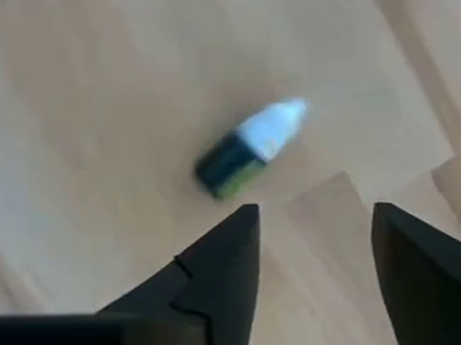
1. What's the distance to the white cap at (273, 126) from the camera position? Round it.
Around 17 cm.
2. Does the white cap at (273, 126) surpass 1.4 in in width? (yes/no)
No.
